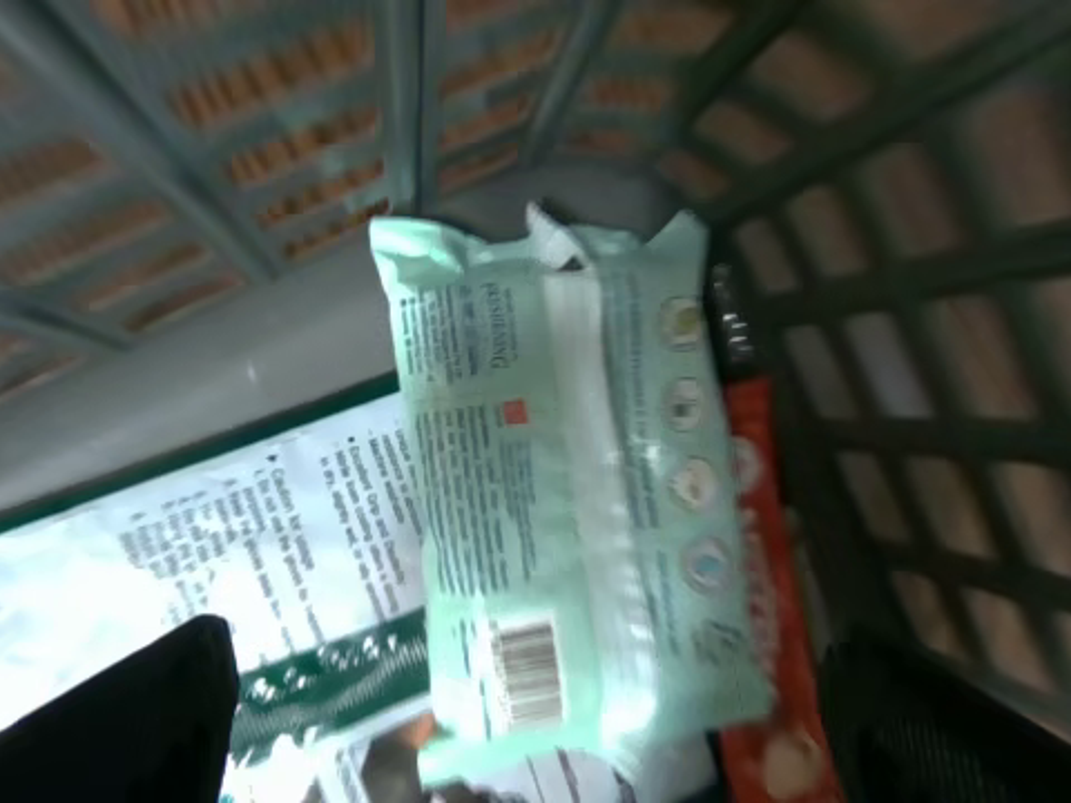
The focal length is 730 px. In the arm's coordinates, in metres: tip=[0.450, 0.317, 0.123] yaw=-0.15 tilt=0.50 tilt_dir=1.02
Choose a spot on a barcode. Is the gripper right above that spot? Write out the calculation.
Barcode: pixel (525, 645)
Spot straight below the gripper: (454, 554)
Error right in the picture ≈ 0.015 m
Error up in the picture ≈ -0.019 m
Picture right, in the arm's axes = (cos(yaw), sin(yaw)) = (cos(-0.15), sin(-0.15)) = (0.989, -0.149)
Picture up, in the arm's axes = (-sin(yaw), cos(yaw)) = (0.149, 0.989)
Move = error right × picture right + error up × picture up = 0.015 × (0.989, -0.149) + (-0.019) × (0.149, 0.989) = (0.012, -0.021) m
New position = tip + move = (0.450, 0.317) + (0.012, -0.021) = (0.462, 0.296) m
Length of the move = √(0.012² + (-0.021)²) = 0.024 m
Lined up (within 0.02 m)? 0.024 ≥ 0.02, so no
